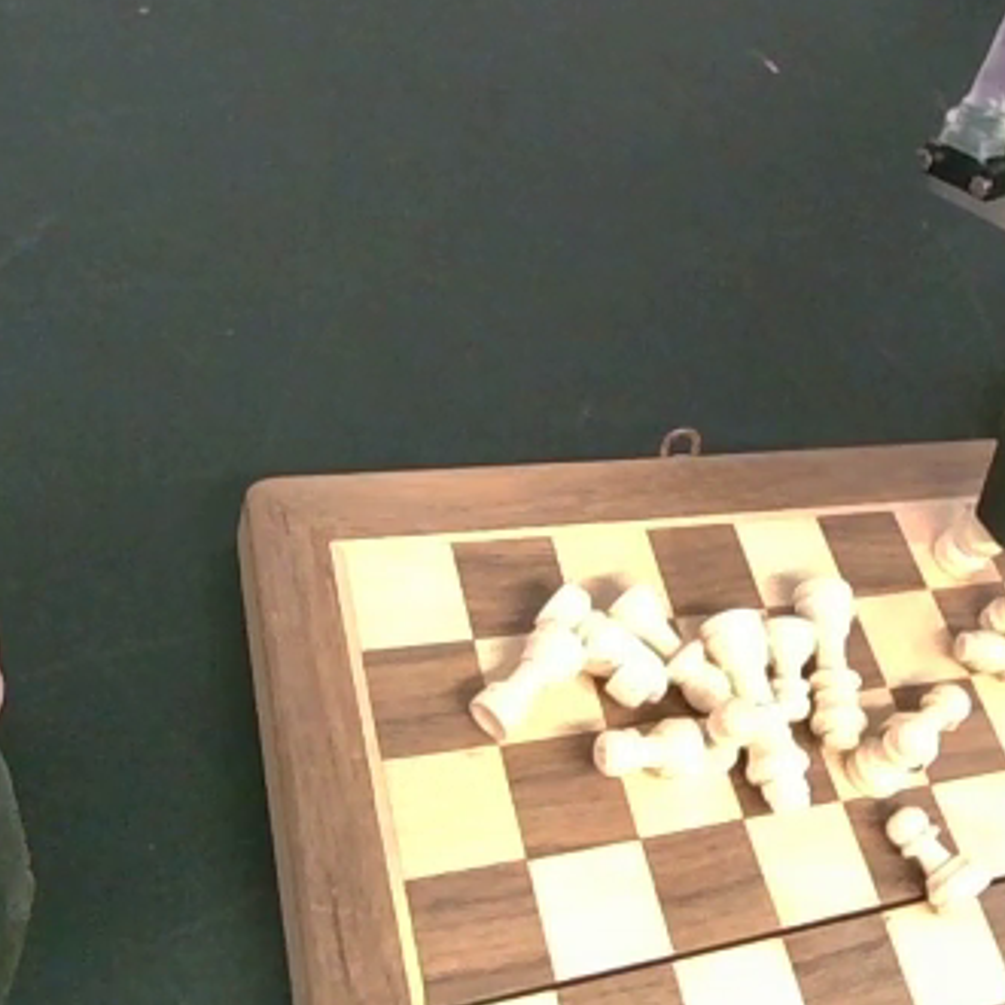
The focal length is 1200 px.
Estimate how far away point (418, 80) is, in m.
0.493
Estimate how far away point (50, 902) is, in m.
0.273
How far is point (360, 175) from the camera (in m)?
0.449
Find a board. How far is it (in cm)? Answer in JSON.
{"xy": [467, 872], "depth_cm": 28.3}
